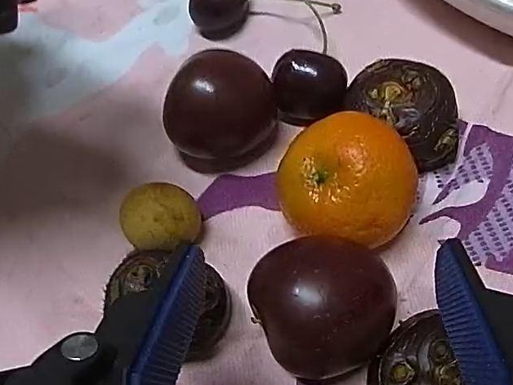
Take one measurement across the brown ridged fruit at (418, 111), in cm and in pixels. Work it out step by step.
Real size ≈ 4.4 cm
Edges: (365, 67), (458, 144)
Size in pixels = sqrt((458 - 365)^2 + (144 - 67)^2) = 121 px
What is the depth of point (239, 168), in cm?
17.9
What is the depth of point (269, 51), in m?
0.22
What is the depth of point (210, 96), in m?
0.16
